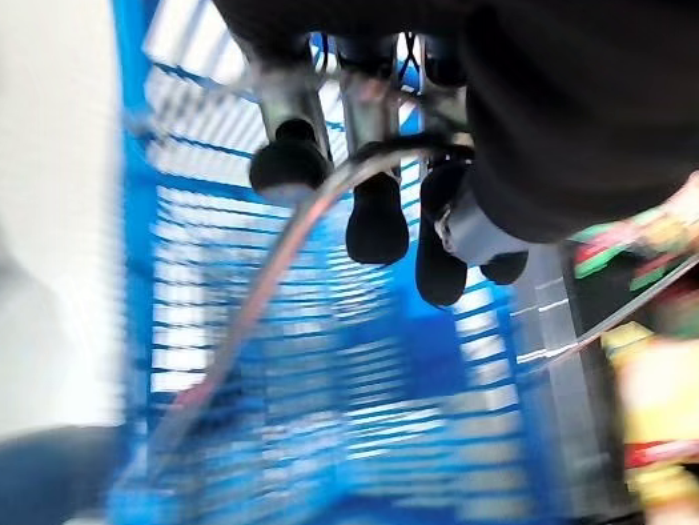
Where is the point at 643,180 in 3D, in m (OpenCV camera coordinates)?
(0.044, -0.012, 0.060)

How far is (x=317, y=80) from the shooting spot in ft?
0.38

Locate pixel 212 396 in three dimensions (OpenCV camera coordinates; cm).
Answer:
(-10.7, 10.5, 33.4)

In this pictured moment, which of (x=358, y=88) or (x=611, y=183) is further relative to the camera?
(x=358, y=88)

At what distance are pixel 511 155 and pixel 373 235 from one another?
0.228 ft

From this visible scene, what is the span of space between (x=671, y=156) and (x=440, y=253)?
0.265 ft

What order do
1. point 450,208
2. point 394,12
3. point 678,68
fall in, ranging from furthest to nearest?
point 450,208
point 394,12
point 678,68

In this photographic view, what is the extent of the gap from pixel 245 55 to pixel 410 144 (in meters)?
0.05

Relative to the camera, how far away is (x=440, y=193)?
11.9 centimetres

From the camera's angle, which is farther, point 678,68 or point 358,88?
point 358,88

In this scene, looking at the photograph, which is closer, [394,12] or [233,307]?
[394,12]

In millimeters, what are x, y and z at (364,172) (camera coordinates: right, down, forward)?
(5, -27, 124)

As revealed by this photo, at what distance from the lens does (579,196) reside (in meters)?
0.07

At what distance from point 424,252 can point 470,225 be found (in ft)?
0.14

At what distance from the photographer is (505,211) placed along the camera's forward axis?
8.0cm

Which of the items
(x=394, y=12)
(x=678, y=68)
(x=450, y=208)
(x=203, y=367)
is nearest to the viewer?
(x=678, y=68)

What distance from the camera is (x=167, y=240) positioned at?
0.689ft

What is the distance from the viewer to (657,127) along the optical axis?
5.1cm

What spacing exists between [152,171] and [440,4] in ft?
0.53

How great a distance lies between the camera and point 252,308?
0.601 ft

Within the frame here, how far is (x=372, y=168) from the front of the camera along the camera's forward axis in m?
0.12

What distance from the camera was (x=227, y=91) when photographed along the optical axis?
5.24 inches
